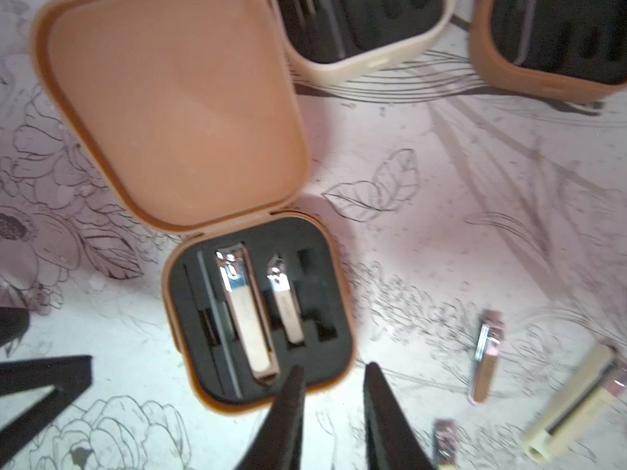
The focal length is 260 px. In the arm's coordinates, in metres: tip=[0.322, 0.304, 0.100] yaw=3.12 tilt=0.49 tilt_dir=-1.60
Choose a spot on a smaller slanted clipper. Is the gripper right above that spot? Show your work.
Smaller slanted clipper: pixel (287, 304)
Where the gripper would land: (336, 319)
Error right in the image: about -0.030 m
Error up in the image: about 0.008 m
Image right, in the arm's axes = (cos(yaw), sin(yaw)) = (cos(3.12), sin(3.12)) = (-1.000, 0.022)
Image up, in the arm's axes = (-sin(yaw), cos(yaw)) = (-0.022, -1.000)
Move = error right * image right + error up * image up = -0.030 * (-1.000, 0.022) + 0.008 * (-0.022, -1.000) = (0.030, -0.009) m
New position = tip + move = (0.322, 0.304) + (0.030, -0.009) = (0.352, 0.295) m
Distance to move = sqrt(0.030^2 + (-0.009)^2) = 0.031 m
Lined up (within 0.02 m)? 0.031 >= 0.02, so no
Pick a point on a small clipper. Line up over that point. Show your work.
Small clipper: pixel (601, 379)
Where the gripper would land: (336, 319)
Error right in the image: about 0.172 m
Error up in the image: about -0.037 m
Image right, in the arm's axes = (cos(yaw), sin(yaw)) = (cos(3.12), sin(3.12)) = (-1.000, 0.022)
Image up, in the arm's axes = (-sin(yaw), cos(yaw)) = (-0.022, -1.000)
Move = error right * image right + error up * image up = 0.172 * (-1.000, 0.022) + (-0.037) * (-0.022, -1.000) = (-0.171, 0.041) m
New position = tip + move = (0.322, 0.304) + (-0.171, 0.041) = (0.151, 0.345) m
Distance to move = sqrt((-0.171)^2 + 0.041^2) = 0.176 m
Lined up to begin with (within 0.02 m)? 0.176 >= 0.02, so no
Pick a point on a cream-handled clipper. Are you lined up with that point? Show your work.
Cream-handled clipper: pixel (232, 258)
Where the gripper would land: (336, 319)
Error right in the image: about -0.063 m
Error up in the image: about 0.036 m
Image right, in the arm's axes = (cos(yaw), sin(yaw)) = (cos(3.12), sin(3.12)) = (-1.000, 0.022)
Image up, in the arm's axes = (-sin(yaw), cos(yaw)) = (-0.022, -1.000)
Move = error right * image right + error up * image up = -0.063 * (-1.000, 0.022) + 0.036 * (-0.022, -1.000) = (0.062, -0.037) m
New position = tip + move = (0.322, 0.304) + (0.062, -0.037) = (0.384, 0.267) m
Distance to move = sqrt(0.062^2 + (-0.037)^2) = 0.072 m
Lined up (within 0.02 m)? 0.072 >= 0.02, so no
